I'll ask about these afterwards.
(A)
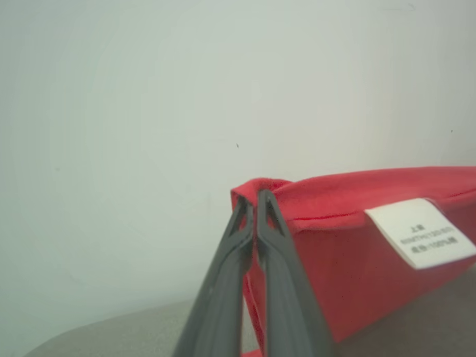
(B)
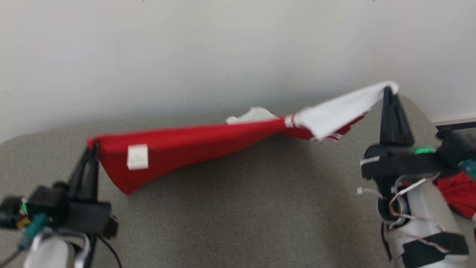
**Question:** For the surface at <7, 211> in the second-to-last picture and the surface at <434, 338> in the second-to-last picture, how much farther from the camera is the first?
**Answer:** The front-to-back separation from the surface at <434, 338> in the second-to-last picture back to the surface at <7, 211> in the second-to-last picture is 28.2 centimetres.

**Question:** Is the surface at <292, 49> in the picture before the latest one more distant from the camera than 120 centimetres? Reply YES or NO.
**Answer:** NO

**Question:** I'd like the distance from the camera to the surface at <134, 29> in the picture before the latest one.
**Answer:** The surface at <134, 29> in the picture before the latest one lies at roughly 51.5 centimetres from the camera.

